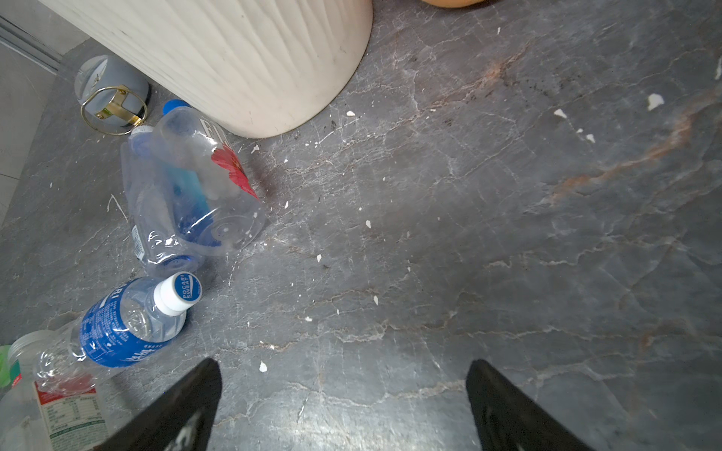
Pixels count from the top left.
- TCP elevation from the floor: 96mm
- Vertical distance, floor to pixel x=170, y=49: 113mm
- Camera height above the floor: 193mm
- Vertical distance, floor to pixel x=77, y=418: 38mm
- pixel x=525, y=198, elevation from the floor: 0mm
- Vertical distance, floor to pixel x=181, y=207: 61mm
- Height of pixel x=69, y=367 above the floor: 55mm
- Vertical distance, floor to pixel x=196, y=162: 59mm
